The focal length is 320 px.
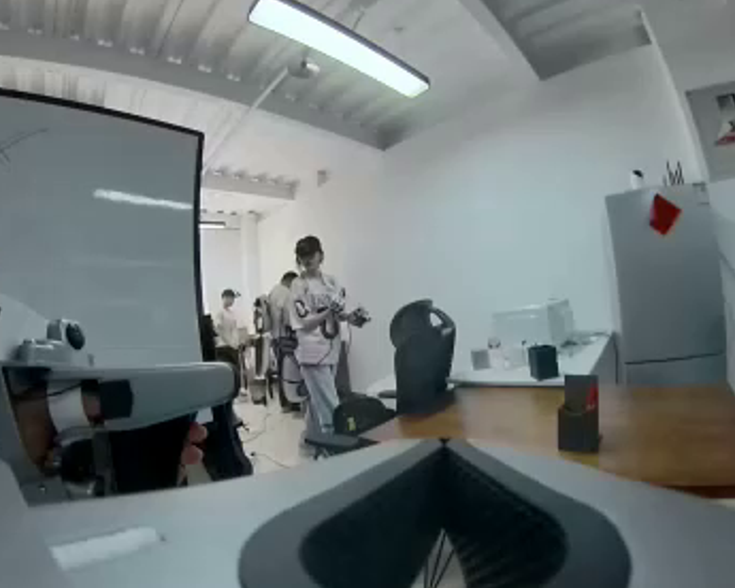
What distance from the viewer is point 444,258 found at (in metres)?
2.633

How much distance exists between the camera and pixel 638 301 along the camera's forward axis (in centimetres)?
115.1

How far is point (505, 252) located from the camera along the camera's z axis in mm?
2219

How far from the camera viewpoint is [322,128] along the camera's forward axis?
266.8cm

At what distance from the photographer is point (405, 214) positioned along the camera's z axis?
2927 mm

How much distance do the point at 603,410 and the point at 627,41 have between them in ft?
8.429

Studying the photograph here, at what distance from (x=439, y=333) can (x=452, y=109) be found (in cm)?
225.1

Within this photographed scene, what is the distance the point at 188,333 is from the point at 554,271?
209.1 cm

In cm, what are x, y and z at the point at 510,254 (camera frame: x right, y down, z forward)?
(104.4, -29.1, 219.5)

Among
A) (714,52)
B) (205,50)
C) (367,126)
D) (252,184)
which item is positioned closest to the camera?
(714,52)

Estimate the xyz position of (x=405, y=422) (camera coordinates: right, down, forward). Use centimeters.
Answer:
(11.0, 41.1, 98.8)

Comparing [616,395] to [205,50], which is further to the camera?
[205,50]

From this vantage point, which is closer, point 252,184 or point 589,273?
point 589,273

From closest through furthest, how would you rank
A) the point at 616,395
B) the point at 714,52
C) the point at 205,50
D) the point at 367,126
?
1. the point at 616,395
2. the point at 714,52
3. the point at 205,50
4. the point at 367,126

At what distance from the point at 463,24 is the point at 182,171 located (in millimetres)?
1963

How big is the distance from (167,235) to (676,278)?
1980 mm

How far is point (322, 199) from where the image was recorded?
386.9cm

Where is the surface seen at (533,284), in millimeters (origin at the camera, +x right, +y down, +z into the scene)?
(1170, -62, 2070)

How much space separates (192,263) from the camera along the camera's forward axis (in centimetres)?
94.5

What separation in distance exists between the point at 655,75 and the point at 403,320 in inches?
90.99

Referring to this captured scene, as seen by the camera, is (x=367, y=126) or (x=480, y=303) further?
(x=367, y=126)

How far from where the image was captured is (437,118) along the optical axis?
2623 mm

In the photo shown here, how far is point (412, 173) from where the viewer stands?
112.32 inches
